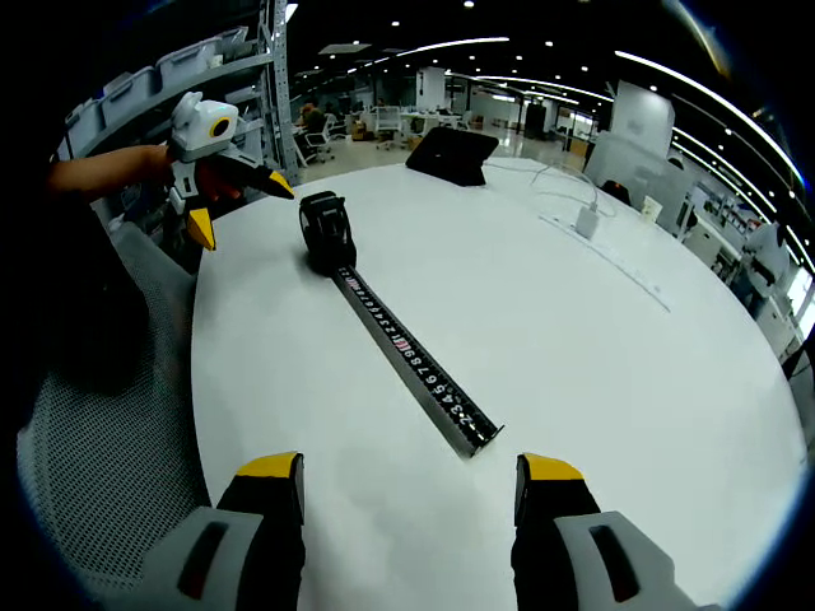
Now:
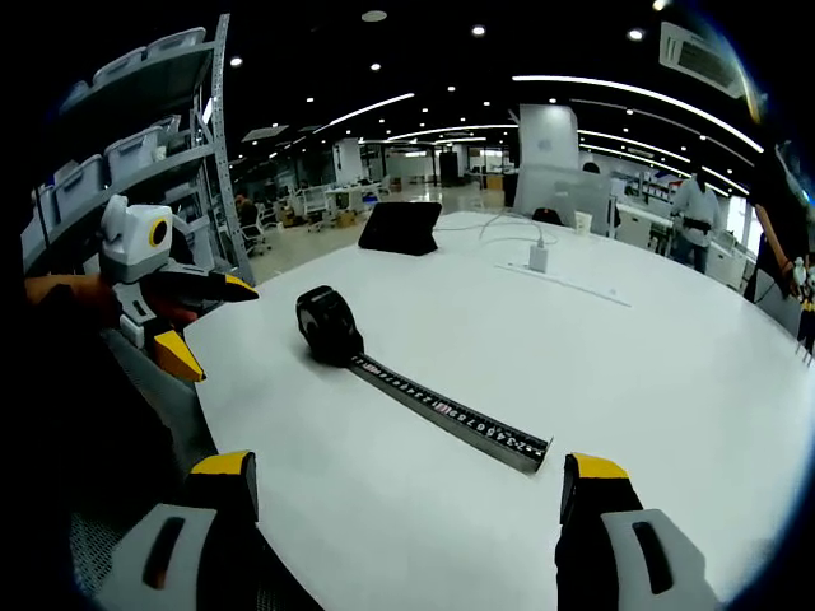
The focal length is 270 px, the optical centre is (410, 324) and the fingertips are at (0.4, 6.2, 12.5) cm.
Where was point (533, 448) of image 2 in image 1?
[477, 428]
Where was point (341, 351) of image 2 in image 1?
[329, 260]
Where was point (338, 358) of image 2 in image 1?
[324, 265]
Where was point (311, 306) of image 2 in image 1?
[308, 208]
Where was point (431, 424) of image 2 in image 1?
[383, 358]
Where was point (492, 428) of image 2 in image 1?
[443, 385]
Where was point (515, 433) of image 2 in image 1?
[465, 401]
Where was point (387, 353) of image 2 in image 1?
[380, 273]
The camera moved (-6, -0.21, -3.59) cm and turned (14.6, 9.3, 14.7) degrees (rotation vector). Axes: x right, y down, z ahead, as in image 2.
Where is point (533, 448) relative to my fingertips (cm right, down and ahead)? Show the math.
In image 1: (477, 428)
Lens distortion: too large to triangulate
Depth by eye ≈ 18.7 cm
Right of the camera ≈ 10.0 cm
Down from the camera ≈ 10.1 cm
Offset = (right, down, depth) − fingertips = (10.0, 10.1, 18.7) − (0.4, 6.2, 12.5) = (9.6, 3.9, 6.2) cm
Would the fingertips close on that exact spot? no
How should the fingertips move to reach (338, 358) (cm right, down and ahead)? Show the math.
In image 1: (324, 265)
Lens distortion: small
Without the rotation = (324, 265) rotated by (-14.6, -9.3, -14.7) degrees = (270, 363)
Disparity in x = 270 − 338 = -68 px
Pixels from centre = 270 − 410 = -140 px
Depth = (focal length × move right − pixels from centre × move ahead) / disparity = (270 × (-6) − (-140) × (-3.59)) / (-68) = (-1620 − 502.6) / (-68) = -2122.6 / (-68) = 31.2 cm
Right of the camera ≈ -8.6 cm
Down from the camera ≈ 4.1 cm
Offset = (right, down, depth) − fingertips = (-8.6, 4.1, 31.2) − (0.4, 6.2, 12.5) = (-9.0, -2.1, 18.7) cm
Would the fingertips close on that exact spot? no
